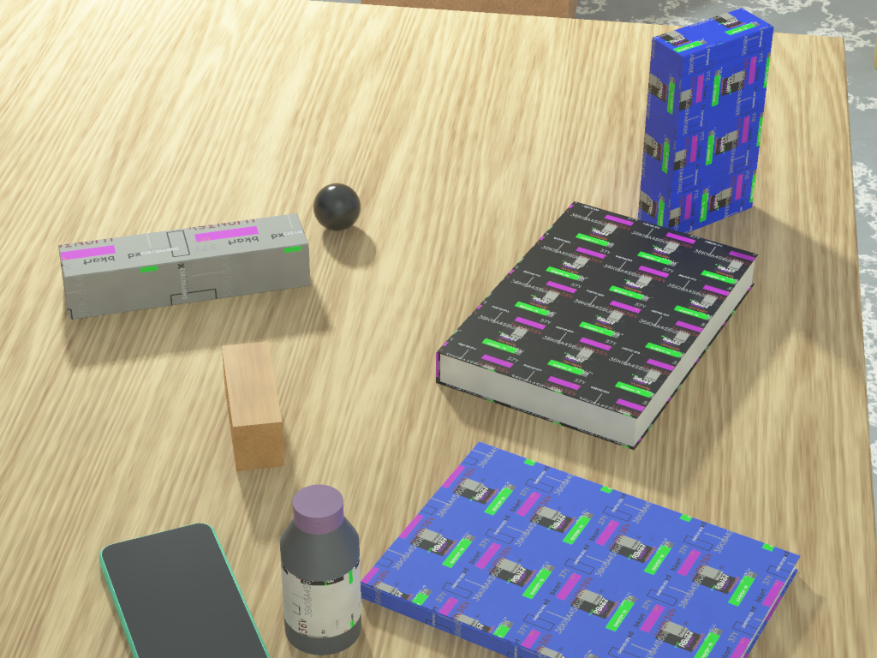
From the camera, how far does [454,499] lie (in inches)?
50.47

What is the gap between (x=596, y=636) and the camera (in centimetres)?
118.1

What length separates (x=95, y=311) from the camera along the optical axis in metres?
1.466

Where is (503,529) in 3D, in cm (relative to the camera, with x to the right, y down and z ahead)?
(4.2, 13.1, 125.8)

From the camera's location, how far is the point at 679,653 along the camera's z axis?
3.836 feet

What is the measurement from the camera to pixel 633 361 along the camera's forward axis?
4.526 ft

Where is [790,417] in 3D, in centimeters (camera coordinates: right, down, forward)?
(25.1, 6.3, 137.5)

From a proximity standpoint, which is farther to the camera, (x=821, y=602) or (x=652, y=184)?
(x=652, y=184)

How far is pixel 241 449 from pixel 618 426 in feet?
0.857

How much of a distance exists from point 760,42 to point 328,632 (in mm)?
610

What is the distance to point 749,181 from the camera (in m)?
1.578

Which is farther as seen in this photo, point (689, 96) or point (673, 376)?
point (689, 96)

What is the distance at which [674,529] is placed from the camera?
4.130 ft

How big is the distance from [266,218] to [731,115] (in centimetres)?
37.5

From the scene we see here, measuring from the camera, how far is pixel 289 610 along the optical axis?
1.175m

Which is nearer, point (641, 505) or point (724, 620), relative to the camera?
point (724, 620)

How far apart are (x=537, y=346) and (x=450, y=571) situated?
0.228 meters
